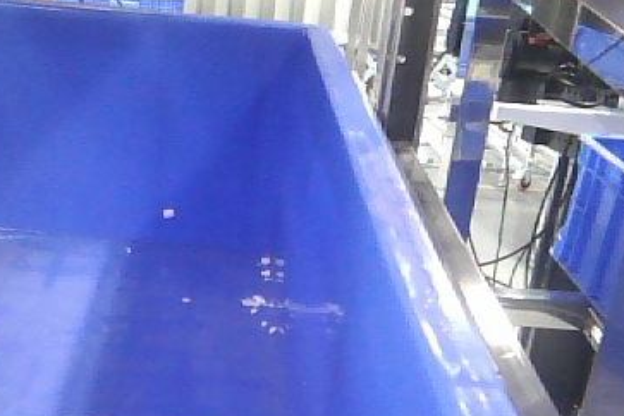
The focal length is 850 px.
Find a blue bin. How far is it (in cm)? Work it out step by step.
Location: (592, 243)
Edge pixels: (579, 286), (617, 138)
Size in the image = √((617 - 579)² + (286 - 138)²) = 153 px
Physical size ≈ 18.5 cm
Depth = focal length · physical size / size in the image = 850 · 18.5 / 153 = 102.8 cm
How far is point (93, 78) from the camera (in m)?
0.595
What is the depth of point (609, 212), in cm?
100.2
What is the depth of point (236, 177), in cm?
62.2
